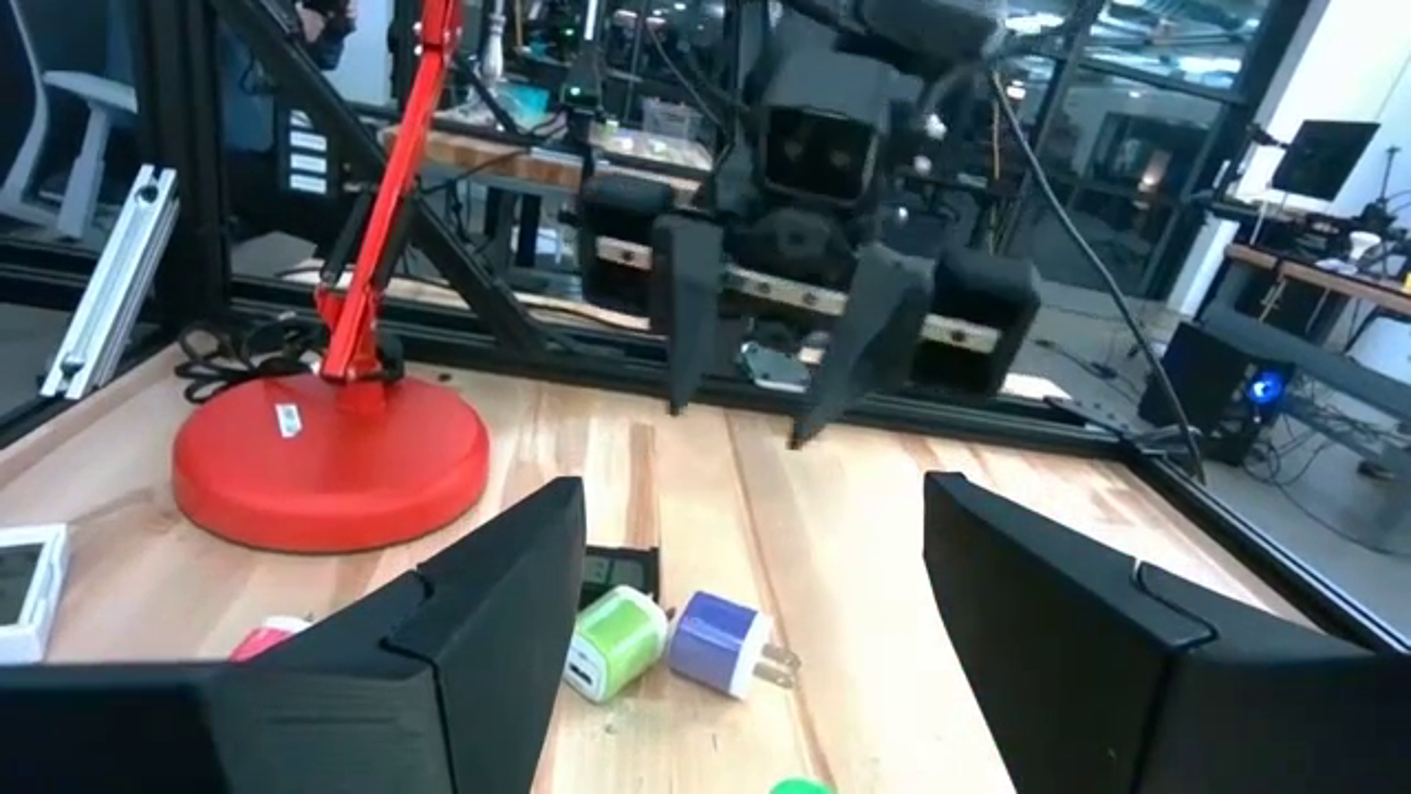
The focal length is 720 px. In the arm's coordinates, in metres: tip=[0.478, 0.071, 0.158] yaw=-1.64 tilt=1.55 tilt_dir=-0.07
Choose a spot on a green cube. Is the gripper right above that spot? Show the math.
Green cube: at (614, 642)
Going straight down, the gripper lands: below the image
Error right in the image ≈ -0.023 m
Error up in the image ≈ 0.123 m
Image right, in the arm's axes = (cos(yaw), sin(yaw)) = (cos(-1.64), sin(-1.64)) = (-0.069, -0.998)
Image up, in the arm's axes = (-sin(yaw), cos(yaw)) = (0.998, -0.069)
Move = error right × image right + error up × image up = -0.023 × (-0.069, -0.998) + 0.123 × (0.998, -0.069) = (0.124, 0.014) m
Goal = tip + move = (0.478, 0.071) + (0.124, 0.014) = (0.602, 0.085) m
Length of the move = √(0.124² + 0.014²) = 0.125 m
Lined up (within 0.02 m)? 0.125 ≥ 0.02, so no
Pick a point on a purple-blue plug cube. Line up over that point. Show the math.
Purple-blue plug cube: at (717, 636)
Going straight down, the gripper lands: below the image
Error right in the image ≈ 0.018 m
Error up in the image ≈ 0.135 m
Image right, in the arm's axes = (cos(yaw), sin(yaw)) = (cos(-1.64), sin(-1.64)) = (-0.069, -0.998)
Image up, in the arm's axes = (-sin(yaw), cos(yaw)) = (0.998, -0.069)
Move = error right × image right + error up × image up = 0.018 × (-0.069, -0.998) + 0.135 × (0.998, -0.069) = (0.133, -0.027) m
Goal = tip + move = (0.478, 0.071) + (0.133, -0.027) = (0.611, 0.044) m
Length of the move = √(0.133² + (-0.027)²) = 0.136 m
Lined up to begin with (within 0.02 m)? 0.136 ≥ 0.02, so no
